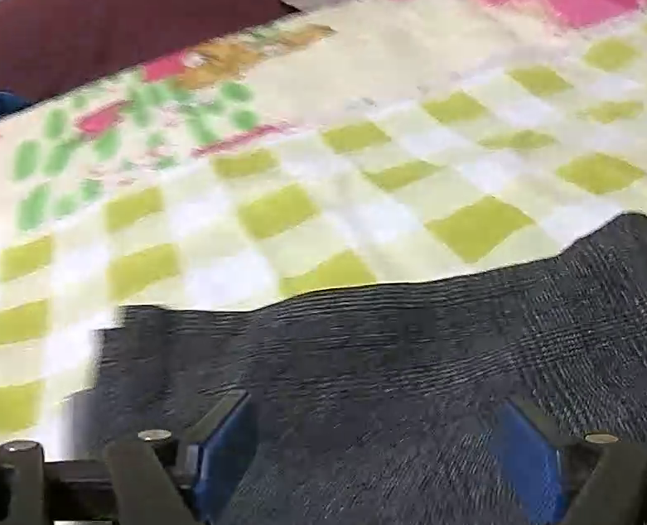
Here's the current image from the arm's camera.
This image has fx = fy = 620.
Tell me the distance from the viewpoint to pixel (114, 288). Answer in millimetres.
The camera is 446 mm from pixel (114, 288).
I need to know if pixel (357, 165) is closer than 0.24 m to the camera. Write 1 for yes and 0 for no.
0
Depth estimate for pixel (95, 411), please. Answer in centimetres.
Close to 24.2 cm.
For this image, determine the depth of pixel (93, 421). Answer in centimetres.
23.8 cm.
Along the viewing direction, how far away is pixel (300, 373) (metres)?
Somewhere near 0.243 m.
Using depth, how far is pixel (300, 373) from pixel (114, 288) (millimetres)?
I'd say 252 mm.
